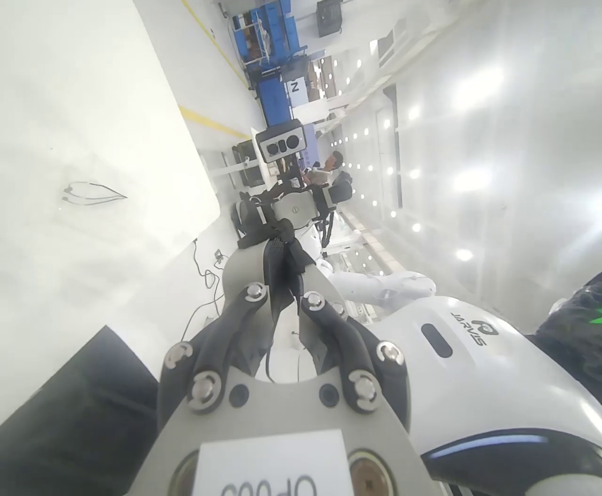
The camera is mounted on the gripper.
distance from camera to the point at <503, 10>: 3.39 m
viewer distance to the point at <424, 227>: 5.75 m
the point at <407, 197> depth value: 6.03 m
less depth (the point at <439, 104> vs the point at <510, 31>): The point at <510, 31>
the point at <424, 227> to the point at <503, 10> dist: 4.07 m
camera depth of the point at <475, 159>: 4.21 m
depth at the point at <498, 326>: 0.36 m
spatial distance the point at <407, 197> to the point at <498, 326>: 6.62 m
